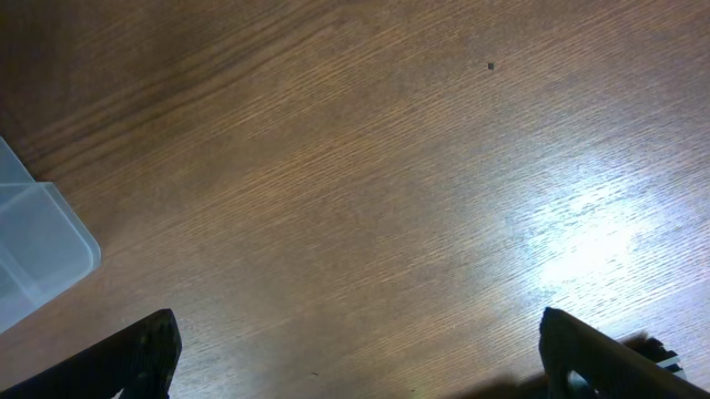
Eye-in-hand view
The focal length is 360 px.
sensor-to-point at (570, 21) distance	0.239 m
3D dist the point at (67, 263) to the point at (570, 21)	0.411 m
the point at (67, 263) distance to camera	0.281 m
